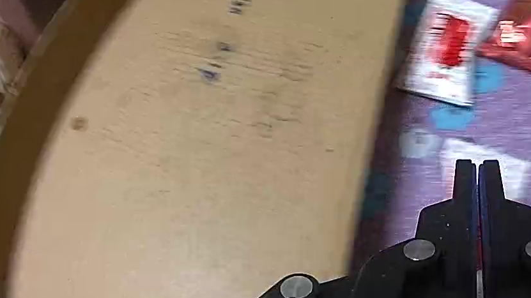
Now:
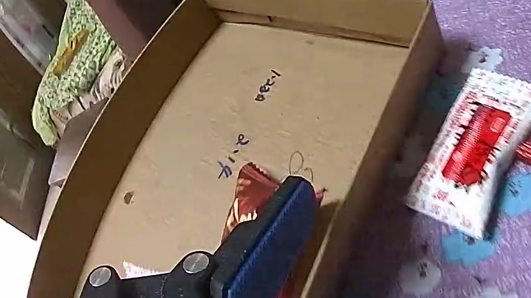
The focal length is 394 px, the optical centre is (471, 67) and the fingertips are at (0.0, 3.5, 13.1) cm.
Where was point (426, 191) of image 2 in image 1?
[415, 73]
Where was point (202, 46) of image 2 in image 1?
out of view
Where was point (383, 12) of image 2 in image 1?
out of view
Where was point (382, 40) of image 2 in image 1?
out of view
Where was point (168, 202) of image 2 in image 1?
[140, 117]
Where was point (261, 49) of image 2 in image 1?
out of view
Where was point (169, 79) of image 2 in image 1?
[113, 4]
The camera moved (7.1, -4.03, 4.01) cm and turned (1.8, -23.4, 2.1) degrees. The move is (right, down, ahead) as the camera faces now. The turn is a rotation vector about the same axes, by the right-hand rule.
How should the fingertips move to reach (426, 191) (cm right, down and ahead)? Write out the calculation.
Same point in image 1: (415, 73)
Lens distortion: small
Without the rotation = (415, 73) rotated by (-1.8, 23.4, -2.1) degrees = (579, 85)
Disparity in x = 579 - 426 = 153 px
Pixels from centre = 579 - 471 = 108 px
Depth = (focal length * move right - pixels from centre * move ahead) / disparity = (394 * 7.1 - 108 * 4.01) / 153 = (2797.4 - 433.08) / 153 = 2364.32 / 153 = 15.5 cm
Right of the camera ~ -1.8 cm
Down from the camera ~ 5.1 cm
From the fingertips = (right, down, depth) - fingertips = (-1.8, 5.1, 15.5) - (0.0, 3.5, 13.1) = (-1.8, 1.6, 2.4) cm
Is that point where the fingertips would close? no
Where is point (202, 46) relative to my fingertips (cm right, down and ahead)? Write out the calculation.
Same point in image 1: out of view, so can't triangulate
Estimated depth ~ 24.7 cm
Right of the camera ~ -20.3 cm
Down from the camera ~ -1.5 cm
From the fingertips = (right, down, depth) - fingertips = (-20.3, -1.5, 24.7) - (0.0, 3.5, 13.1) = (-20.3, -5.0, 11.6) cm
Is that point where the fingertips would close? no
